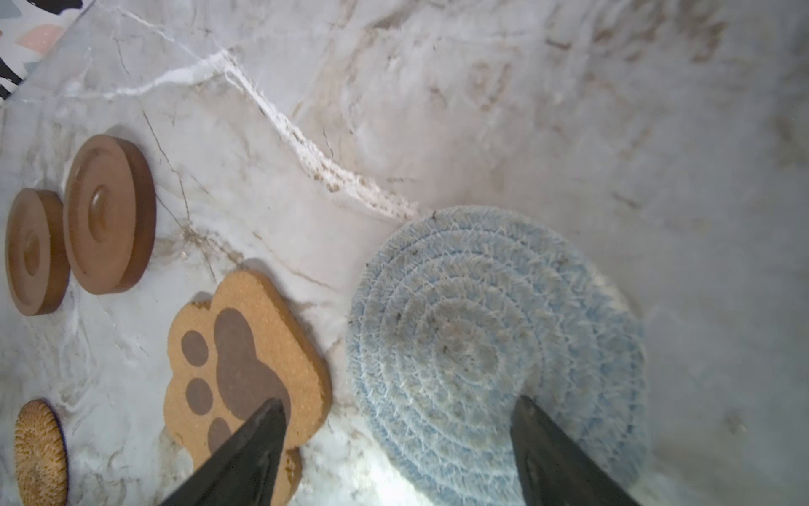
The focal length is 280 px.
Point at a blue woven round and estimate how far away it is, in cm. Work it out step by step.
Location: (487, 317)
Opposite edges: (348, 360), (641, 350)
Size in pixels = √((641 - 348)² + (360 - 350)²) = 293 px
Real size ≈ 10.6 cm
Depth = focal length × real size / size in pixels = 280 × 10.6 / 293 = 10.1 cm
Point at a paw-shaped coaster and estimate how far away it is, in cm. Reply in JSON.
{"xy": [242, 355], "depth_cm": 15.0}
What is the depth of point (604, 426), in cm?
8.9
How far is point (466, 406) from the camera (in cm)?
10.6
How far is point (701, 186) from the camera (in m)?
0.082
